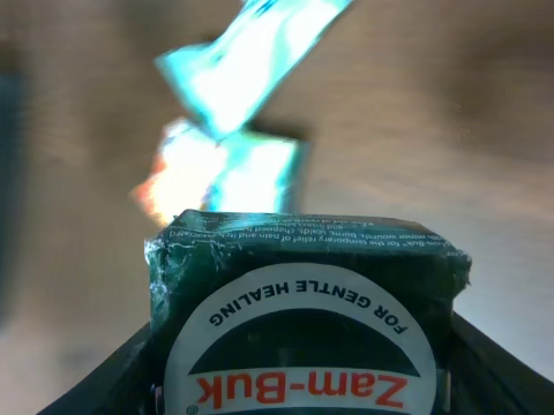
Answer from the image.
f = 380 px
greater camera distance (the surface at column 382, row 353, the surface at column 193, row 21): The surface at column 193, row 21
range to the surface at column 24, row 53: 42.3 cm
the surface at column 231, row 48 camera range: 24.7 cm
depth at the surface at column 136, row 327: 34.7 cm
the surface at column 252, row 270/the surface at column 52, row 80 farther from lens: The surface at column 52, row 80
